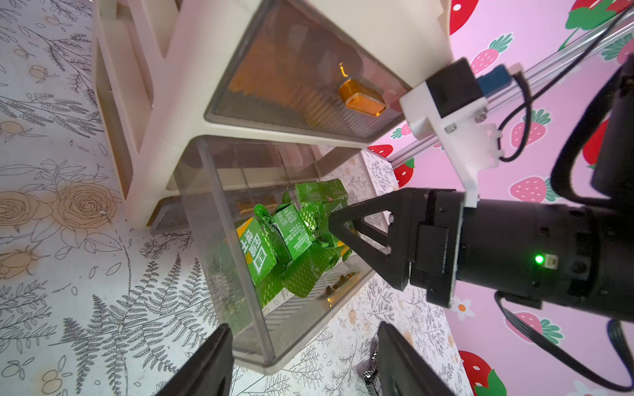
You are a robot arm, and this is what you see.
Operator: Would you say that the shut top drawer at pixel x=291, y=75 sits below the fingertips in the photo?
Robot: no
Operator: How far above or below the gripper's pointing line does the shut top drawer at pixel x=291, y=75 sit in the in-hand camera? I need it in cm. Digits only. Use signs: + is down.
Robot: -9.2
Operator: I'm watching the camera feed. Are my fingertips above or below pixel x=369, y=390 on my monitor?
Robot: above
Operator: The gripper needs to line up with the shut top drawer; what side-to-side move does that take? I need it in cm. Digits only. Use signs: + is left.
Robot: +0.8
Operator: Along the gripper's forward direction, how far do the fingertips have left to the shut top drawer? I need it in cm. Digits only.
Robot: 5.8
